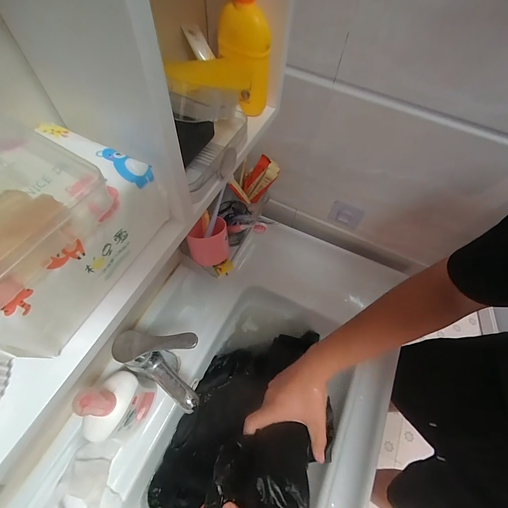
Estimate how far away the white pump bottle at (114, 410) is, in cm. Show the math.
Opposite edges: (82, 432), (154, 390)
Real span ≈ 12.9 cm
Span in pixels = √((154 − 82)² + (432 − 390)²) = 83 px
Focal length ≈ 280 px
Distance = focal length × real span / span in pixels = 280 × 12.9 / 83 = 43.5 cm
